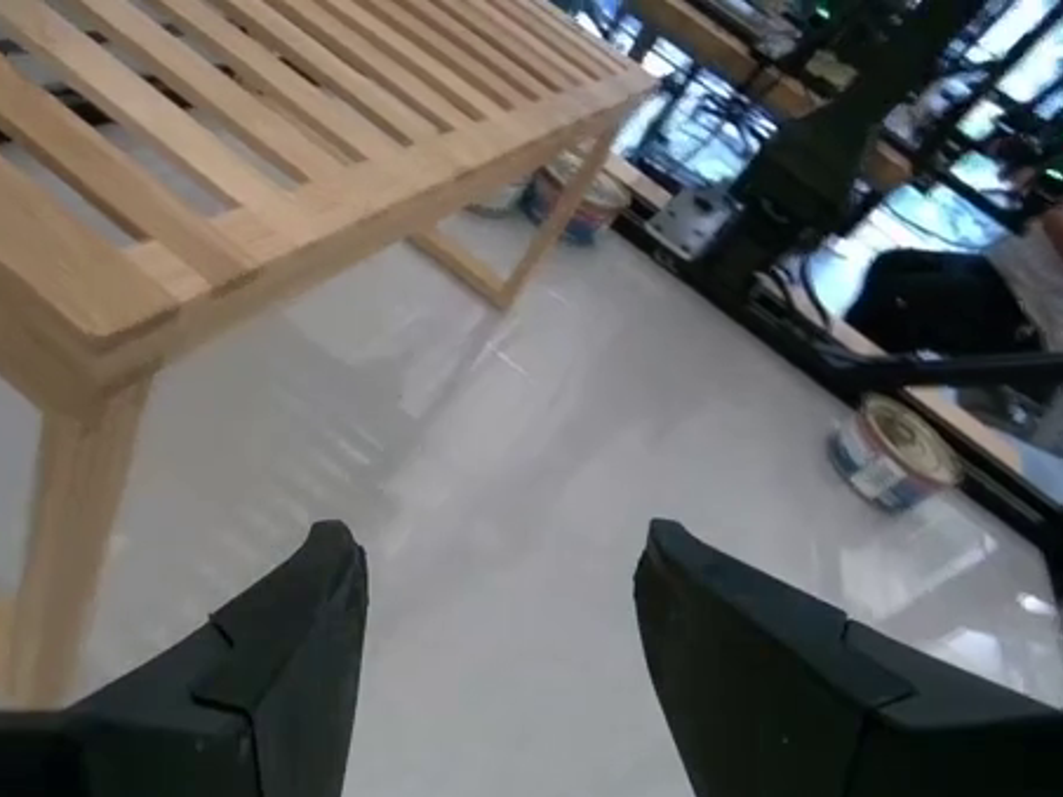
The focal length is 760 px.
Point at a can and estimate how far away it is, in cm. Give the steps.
Position in the image: (887, 450)
Opposite edges: (851, 417), (929, 495)
Apparent span = √((929 − 851)² + (495 − 417)²) = 110 px
Physical span ≈ 7.6 cm
Depth = focal length × physical span ÷ apparent span = 760 × 7.6 ÷ 110 = 52.5 cm
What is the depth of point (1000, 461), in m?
0.67
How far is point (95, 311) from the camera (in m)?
0.09
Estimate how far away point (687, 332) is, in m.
0.62
